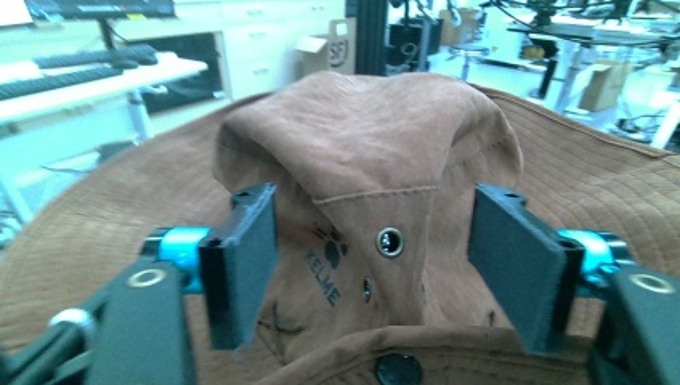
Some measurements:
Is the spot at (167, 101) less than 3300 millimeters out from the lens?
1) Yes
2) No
1

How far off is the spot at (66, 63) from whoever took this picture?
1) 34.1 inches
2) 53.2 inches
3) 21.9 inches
2

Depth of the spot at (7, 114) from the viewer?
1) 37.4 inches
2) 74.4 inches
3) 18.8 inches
1

